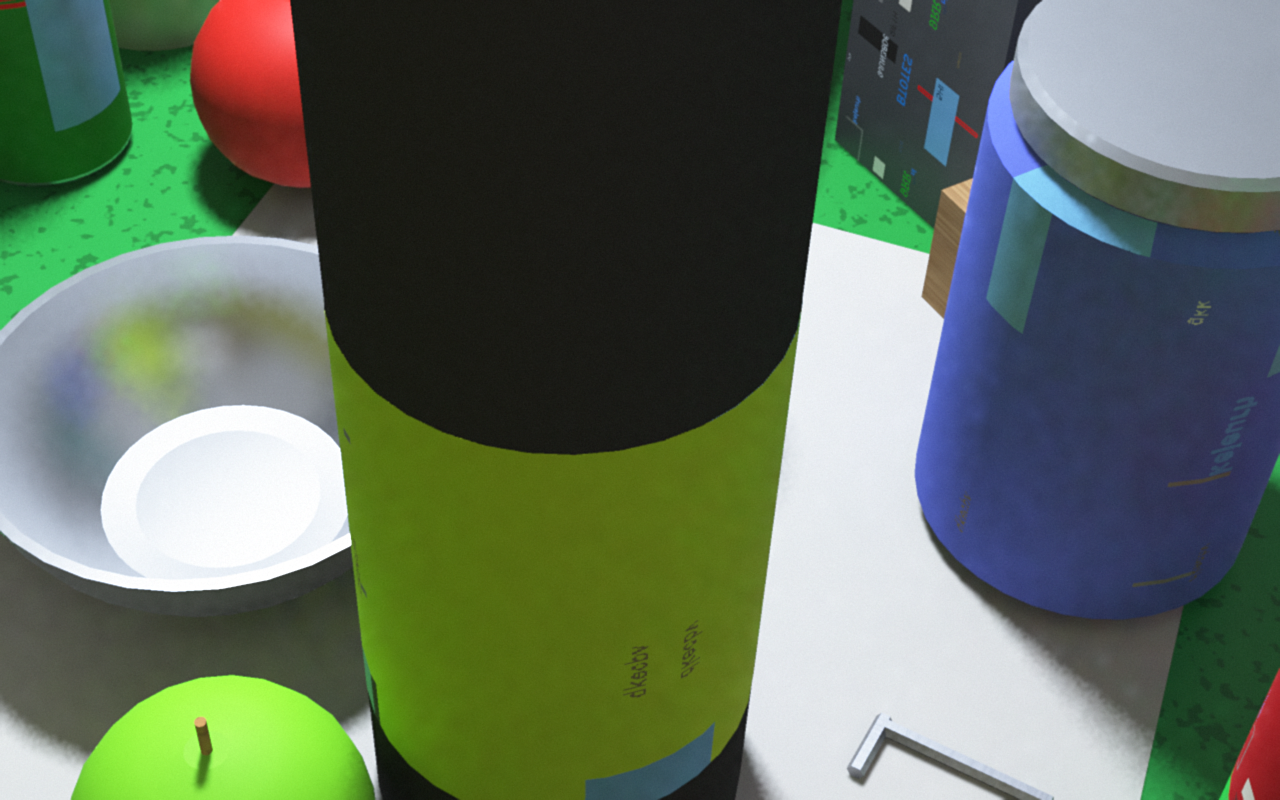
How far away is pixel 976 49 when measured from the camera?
0.552 metres

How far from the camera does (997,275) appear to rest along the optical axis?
44.1 centimetres

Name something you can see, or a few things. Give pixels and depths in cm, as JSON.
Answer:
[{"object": "bowl", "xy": [177, 429], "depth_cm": 52.8}]

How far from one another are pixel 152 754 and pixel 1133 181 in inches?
9.23

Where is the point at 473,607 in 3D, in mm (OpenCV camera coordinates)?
(-31, 39, 357)

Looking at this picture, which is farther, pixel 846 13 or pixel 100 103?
pixel 846 13

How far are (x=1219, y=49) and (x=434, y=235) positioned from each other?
0.701ft

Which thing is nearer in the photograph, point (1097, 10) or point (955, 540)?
point (1097, 10)

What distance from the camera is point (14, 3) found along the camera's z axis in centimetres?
55.1

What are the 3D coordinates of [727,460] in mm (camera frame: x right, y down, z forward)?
(16, 11, 341)

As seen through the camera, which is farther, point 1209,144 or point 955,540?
point 955,540

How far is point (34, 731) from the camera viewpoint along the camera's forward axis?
1.521 feet

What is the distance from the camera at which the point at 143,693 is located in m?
0.472

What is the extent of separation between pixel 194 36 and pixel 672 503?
0.382 m

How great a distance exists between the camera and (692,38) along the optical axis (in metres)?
0.269

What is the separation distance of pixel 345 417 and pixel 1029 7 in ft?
0.879

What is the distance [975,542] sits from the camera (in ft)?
1.619

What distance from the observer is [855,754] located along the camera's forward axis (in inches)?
18.27
